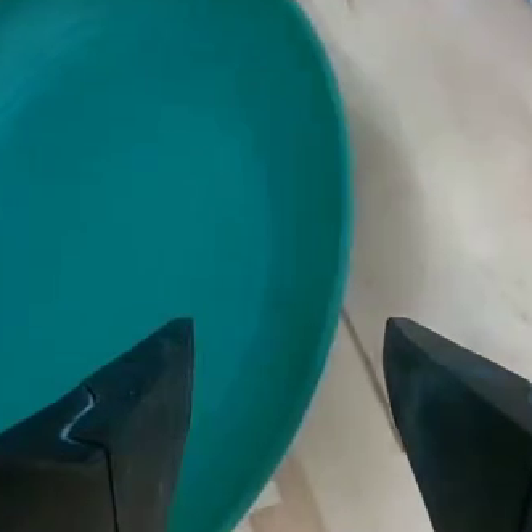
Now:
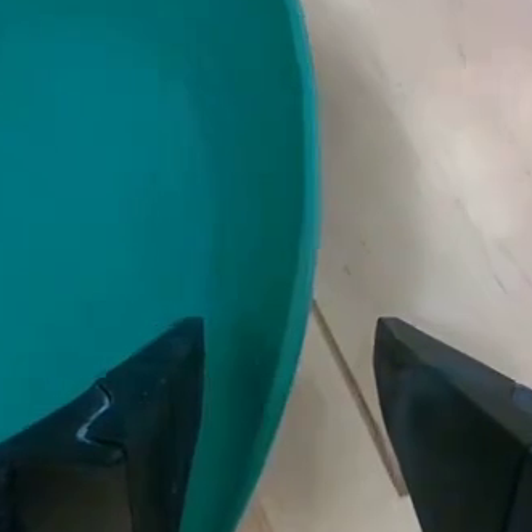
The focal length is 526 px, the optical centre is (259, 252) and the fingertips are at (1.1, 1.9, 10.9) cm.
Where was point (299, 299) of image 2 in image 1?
[333, 304]
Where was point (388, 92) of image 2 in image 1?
[402, 147]
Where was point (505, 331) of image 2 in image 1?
[485, 332]
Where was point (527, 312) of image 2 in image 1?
[502, 318]
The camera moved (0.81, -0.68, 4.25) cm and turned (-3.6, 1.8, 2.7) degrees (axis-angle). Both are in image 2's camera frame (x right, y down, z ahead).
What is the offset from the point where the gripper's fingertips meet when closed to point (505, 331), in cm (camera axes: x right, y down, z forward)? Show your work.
Match in image 1: (485, 332)
Lens distortion: small
Corrected for the turn = (485, 332) rotated by (3.6, -1.8, -2.7) degrees = (467, 288)
Parallax in y = 288 - 331 = -43 px
Pixels from centre = 288 - 252 = 36 px
Depth = (focal length · move down - pixels from centre · move ahead) / parallax = (526 · (-0.68) - 36 · 4.25) / (-43) = (-357.68 - 153) / (-43) = -510.68 / (-43) = 11.9 cm
Right of the camera = (x - centre x) · depth / focal length = (505 - 259) · 11.9 / 526 = 5.6 cm
Down from the camera = (y - centre y) · depth / focal length = (331 - 252) · 11.9 / 526 = 1.8 cm
Offset = (right, down, depth) - fingertips = (5.6, 1.8, 11.9) - (1.1, 1.9, 10.9) = (4.5, -0.1, 1.0) cm
Between the fingers? maybe
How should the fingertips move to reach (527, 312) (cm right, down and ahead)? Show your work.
Match in image 1: (502, 318)
Lens distortion: small
Corrected for the turn = (502, 318) rotated by (3.6, -1.8, -2.7) degrees = (483, 273)
Parallax in x = 483 - 527 = -44 px
Pixels from centre = 483 - 259 = 224 px
Depth = (focal length · move right - pixels from centre · move ahead) / parallax = (526 · 0.81 - 224 · 4.25) / (-44) = (426.06 - 952) / (-44) = -525.94 / (-44) = 12.0 cm
Right of the camera = (x - centre x) · depth / focal length = (527 - 259) · 12.0 / 526 = 6.1 cm
Down from the camera = (y - centre y) · depth / focal length = (312 - 252) · 12.0 / 526 = 1.4 cm
Offset = (right, down, depth) - fingertips = (6.1, 1.4, 12.0) - (1.1, 1.9, 10.9) = (5.0, -0.5, 1.1) cm
Between the fingers? no
